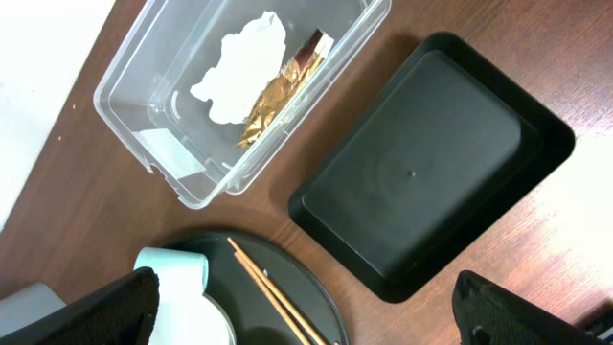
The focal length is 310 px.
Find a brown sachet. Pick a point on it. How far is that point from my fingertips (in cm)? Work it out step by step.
Where the fingertips would meet: at (303, 285), depth ≈ 9.5 cm
Brown sachet: at (299, 70), depth ≈ 36.3 cm
Ahead = object depth - fingertip depth = 36.3 - 9.5 = 26.8 cm
Right of the fingertips ≈ -0.5 cm
Down from the fingertips ≈ -15.3 cm
Distance = √(ahead² + right² + down²) = √(26.8² + (-0.5)² + (-15.3)²) = 30.9 cm
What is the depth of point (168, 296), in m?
0.426
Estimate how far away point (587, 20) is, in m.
0.319
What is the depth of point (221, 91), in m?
0.381
